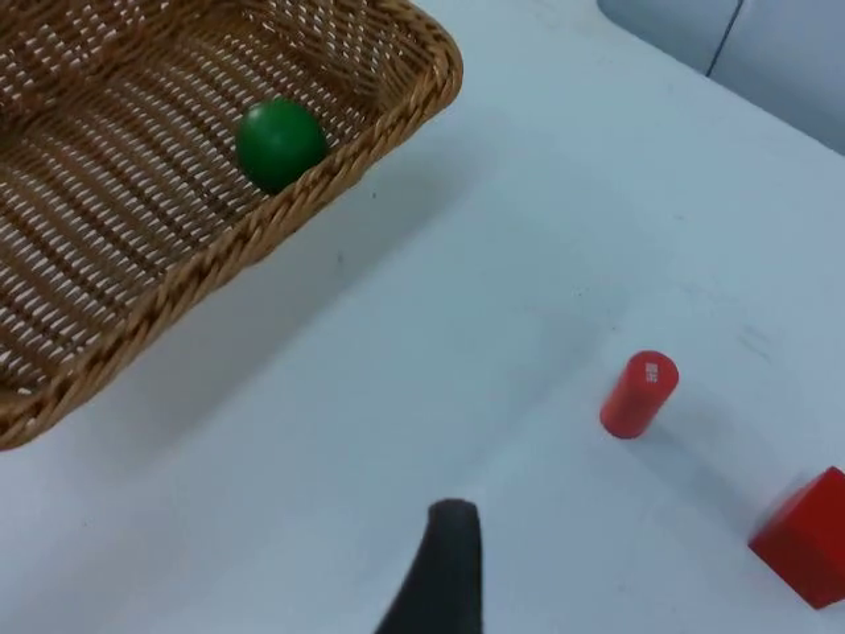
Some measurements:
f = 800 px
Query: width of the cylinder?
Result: 27 millimetres
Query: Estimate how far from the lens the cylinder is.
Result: 447 millimetres
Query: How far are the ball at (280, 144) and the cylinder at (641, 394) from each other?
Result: 246 millimetres
